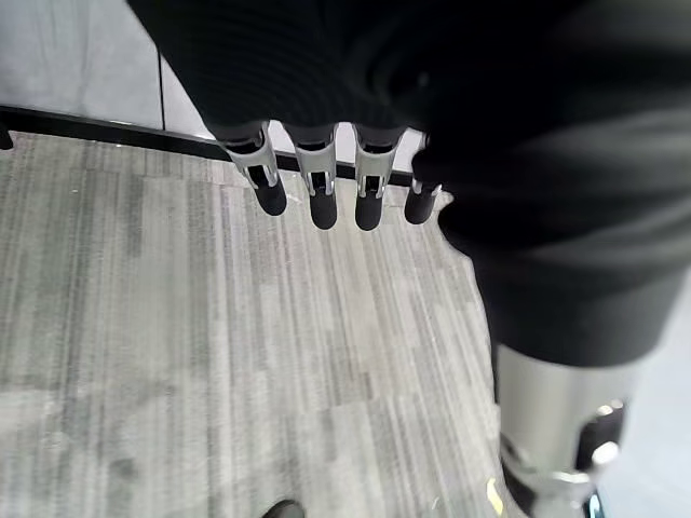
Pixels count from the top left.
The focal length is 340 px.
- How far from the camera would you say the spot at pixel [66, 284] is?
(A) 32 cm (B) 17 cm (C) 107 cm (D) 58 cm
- D
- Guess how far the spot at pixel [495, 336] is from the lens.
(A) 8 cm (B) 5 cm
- A
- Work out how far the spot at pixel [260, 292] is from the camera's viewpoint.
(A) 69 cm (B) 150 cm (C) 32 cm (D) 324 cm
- A
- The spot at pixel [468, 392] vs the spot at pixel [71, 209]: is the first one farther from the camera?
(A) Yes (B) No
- A
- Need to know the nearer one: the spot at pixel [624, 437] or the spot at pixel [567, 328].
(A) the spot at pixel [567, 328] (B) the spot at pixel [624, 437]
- A
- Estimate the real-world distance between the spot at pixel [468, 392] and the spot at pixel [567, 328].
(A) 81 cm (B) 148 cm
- A
